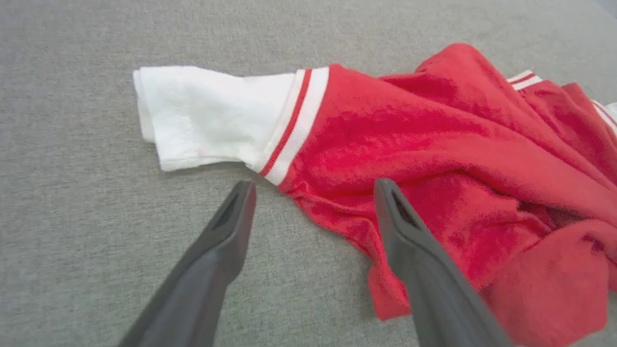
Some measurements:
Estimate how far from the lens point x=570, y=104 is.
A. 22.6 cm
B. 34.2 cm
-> A
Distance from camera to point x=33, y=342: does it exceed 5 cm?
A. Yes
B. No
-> A
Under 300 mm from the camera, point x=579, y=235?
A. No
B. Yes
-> B
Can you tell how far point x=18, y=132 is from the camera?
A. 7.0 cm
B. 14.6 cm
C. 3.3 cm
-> B
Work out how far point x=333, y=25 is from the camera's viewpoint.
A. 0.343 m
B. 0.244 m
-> B
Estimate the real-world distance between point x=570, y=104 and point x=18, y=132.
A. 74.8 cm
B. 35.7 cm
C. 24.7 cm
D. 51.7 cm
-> B
